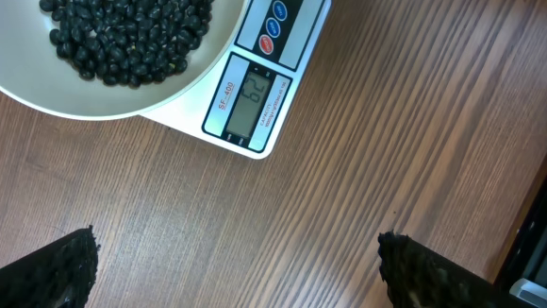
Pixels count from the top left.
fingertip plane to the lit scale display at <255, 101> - 17 centimetres
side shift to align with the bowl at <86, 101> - left by 10 centimetres
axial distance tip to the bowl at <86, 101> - 11 centimetres
